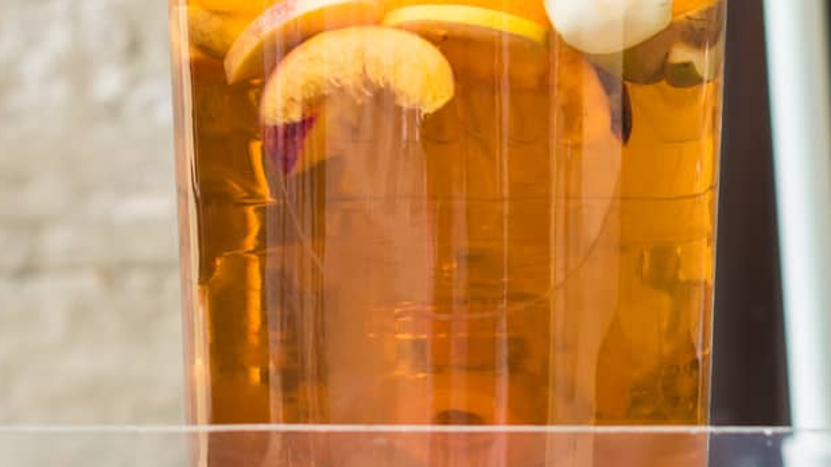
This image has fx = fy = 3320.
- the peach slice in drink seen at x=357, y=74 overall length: 68 mm
